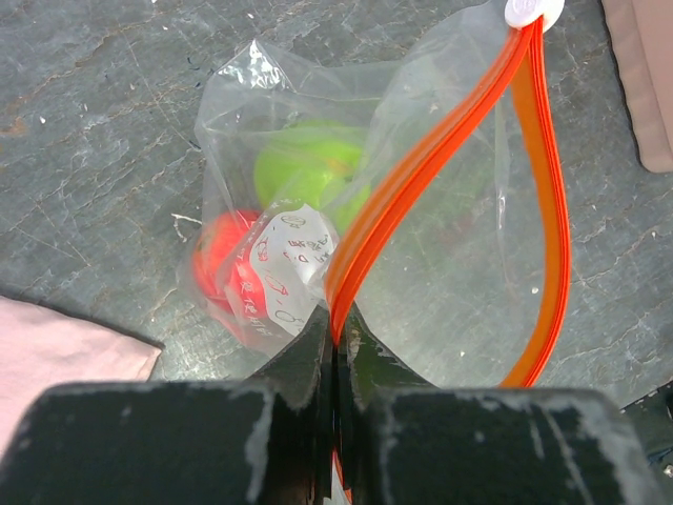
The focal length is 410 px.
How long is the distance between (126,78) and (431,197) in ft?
0.918

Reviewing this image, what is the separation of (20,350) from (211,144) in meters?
0.208

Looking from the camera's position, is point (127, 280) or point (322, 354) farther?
point (127, 280)

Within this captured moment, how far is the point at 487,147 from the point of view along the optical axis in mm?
397

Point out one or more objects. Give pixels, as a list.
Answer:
- green fruit [306,169]
- zipper [554,210]

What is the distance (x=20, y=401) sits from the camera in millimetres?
286

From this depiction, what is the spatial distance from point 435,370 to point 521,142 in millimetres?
238

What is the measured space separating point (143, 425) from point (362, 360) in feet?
0.202

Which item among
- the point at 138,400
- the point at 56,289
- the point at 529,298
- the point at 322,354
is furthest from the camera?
the point at 529,298

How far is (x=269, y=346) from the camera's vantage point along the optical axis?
34.4cm

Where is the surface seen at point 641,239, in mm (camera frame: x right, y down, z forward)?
(317, -13, 430)

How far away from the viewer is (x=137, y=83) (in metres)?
0.334

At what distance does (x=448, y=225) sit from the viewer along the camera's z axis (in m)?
0.385

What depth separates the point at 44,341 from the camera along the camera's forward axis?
0.294 metres

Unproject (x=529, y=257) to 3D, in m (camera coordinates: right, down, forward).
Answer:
(0.183, 0.005, 0.401)

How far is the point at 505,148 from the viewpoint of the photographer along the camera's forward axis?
0.401m

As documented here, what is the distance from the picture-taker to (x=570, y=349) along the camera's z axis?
406 mm

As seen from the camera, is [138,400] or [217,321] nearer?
[138,400]
